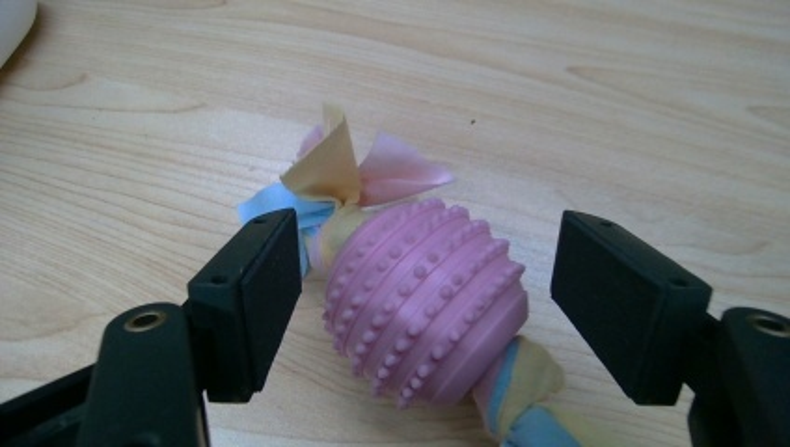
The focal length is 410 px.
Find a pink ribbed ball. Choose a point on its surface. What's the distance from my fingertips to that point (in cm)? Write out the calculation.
Where the fingertips would meet: at (426, 246), depth ≈ 11.2 cm
Pink ribbed ball: at (425, 311), depth ≈ 9.7 cm
Ahead = object depth - fingertip depth = 9.7 - 11.2 = -1.5 cm
Right of the fingertips ≈ -0.1 cm
Down from the fingertips ≈ 1.5 cm
Straight-line distance = √(ahead² + right² + down²) = √((-1.5)² + (-0.1)² + 1.5²) = 2.1 cm
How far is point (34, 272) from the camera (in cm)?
15.8
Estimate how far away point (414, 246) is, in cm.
10.5
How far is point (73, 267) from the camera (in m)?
0.158
